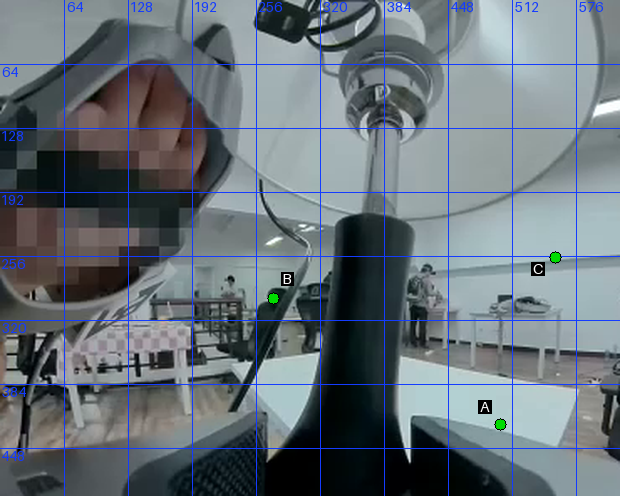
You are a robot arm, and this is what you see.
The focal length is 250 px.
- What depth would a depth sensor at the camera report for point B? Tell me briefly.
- 2.57 m or so.
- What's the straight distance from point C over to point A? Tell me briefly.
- Straight line: 4.13 m.
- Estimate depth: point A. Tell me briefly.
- Roughly 0.34 m from the viewpoint.
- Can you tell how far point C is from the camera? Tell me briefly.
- Estimated at 2.83 m.
